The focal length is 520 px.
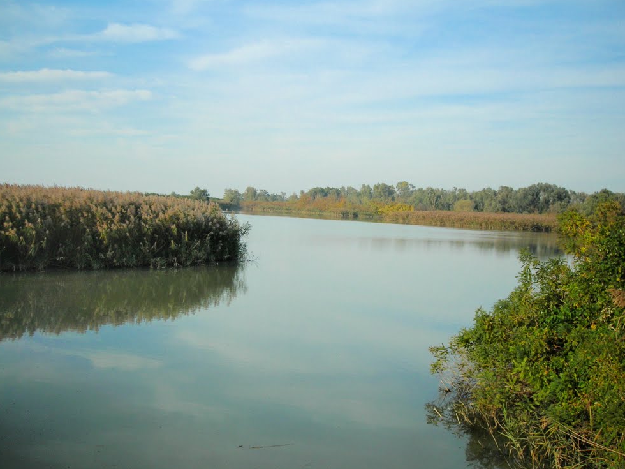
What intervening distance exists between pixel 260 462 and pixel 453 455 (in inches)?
55.6

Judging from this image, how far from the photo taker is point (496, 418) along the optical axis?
4228mm

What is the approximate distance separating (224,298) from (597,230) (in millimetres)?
6030

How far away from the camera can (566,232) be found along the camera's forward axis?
4.75m

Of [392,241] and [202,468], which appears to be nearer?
[202,468]

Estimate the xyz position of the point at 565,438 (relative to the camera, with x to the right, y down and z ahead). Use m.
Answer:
(1.70, 1.38, 3.55)

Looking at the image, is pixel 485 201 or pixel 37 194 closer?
pixel 37 194

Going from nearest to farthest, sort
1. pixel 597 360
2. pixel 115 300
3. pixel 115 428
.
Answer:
pixel 597 360 → pixel 115 428 → pixel 115 300

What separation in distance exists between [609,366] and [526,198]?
5712 centimetres

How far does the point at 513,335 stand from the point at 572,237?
4.09 feet

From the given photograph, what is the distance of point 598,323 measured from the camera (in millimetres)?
3622

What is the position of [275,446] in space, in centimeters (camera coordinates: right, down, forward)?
(-26, 152, 375)

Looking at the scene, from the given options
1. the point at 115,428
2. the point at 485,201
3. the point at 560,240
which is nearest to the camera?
the point at 115,428

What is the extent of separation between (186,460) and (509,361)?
2466 millimetres

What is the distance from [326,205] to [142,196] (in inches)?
1947

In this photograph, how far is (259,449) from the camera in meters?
3.70

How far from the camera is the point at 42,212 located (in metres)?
10.2

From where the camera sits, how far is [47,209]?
1036cm

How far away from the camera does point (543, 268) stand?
450 cm

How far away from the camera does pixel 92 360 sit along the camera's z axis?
5244 millimetres

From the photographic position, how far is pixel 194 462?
11.3ft

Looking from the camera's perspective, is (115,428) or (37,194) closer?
(115,428)

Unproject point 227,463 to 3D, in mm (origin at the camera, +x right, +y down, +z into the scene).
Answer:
(-565, 1518, 3485)
